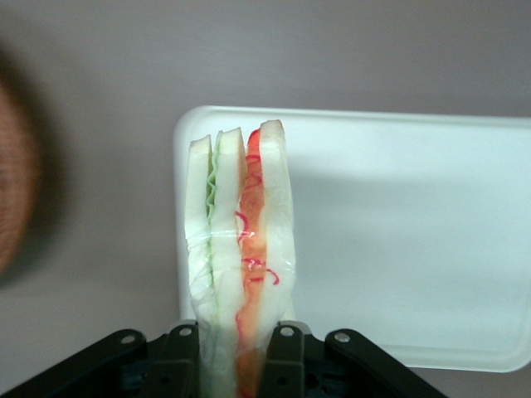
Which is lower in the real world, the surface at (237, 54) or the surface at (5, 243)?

the surface at (237, 54)

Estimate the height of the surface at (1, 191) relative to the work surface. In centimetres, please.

~4.2 centimeters

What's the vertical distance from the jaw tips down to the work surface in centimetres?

~16.7 centimeters

